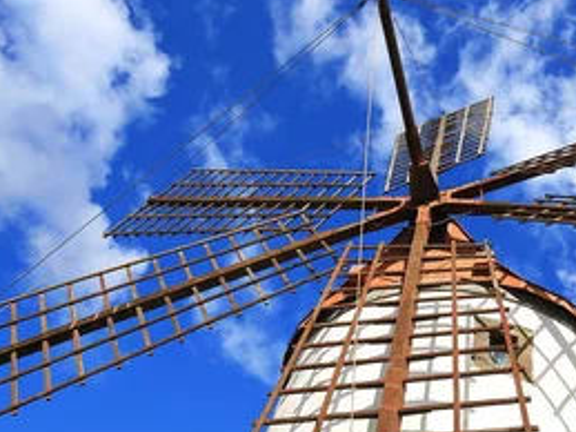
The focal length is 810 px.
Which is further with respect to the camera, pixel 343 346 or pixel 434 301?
pixel 434 301

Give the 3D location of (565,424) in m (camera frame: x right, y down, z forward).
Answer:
(2.32, 1.74, 6.45)

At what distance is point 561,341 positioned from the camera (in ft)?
24.2

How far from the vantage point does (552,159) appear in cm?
1048

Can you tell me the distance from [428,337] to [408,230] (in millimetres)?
3477

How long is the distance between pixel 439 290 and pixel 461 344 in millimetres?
784

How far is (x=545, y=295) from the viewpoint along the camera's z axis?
7.76 m

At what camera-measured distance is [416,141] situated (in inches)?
383

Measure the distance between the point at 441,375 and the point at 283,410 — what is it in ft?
6.67

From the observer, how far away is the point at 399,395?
538 centimetres

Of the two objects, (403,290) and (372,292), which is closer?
(403,290)

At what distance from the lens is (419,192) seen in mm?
10005

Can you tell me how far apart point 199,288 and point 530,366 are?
3508 mm

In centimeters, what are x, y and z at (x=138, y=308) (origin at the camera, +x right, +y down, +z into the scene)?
(-143, 92, 830)

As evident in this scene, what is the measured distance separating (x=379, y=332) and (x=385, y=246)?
996mm

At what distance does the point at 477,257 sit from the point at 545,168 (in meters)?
3.13

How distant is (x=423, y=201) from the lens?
1002 centimetres

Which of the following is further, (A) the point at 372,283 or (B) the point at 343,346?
(A) the point at 372,283

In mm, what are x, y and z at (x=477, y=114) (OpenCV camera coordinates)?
(2739, -1470, 11723)

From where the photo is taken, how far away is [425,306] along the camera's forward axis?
24.4ft

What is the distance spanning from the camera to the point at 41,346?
25.8ft
